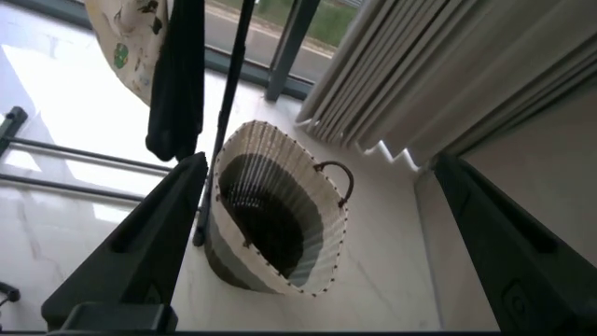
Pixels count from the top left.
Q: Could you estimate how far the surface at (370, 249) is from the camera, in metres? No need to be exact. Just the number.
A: 1.3
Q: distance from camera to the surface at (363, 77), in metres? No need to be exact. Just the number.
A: 1.2
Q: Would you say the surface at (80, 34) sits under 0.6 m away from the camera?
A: No.
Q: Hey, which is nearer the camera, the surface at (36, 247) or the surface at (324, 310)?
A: surface at (36, 247)
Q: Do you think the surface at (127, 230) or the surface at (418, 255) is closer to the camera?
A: surface at (127, 230)
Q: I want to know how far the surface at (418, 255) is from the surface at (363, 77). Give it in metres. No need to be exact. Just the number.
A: 0.9
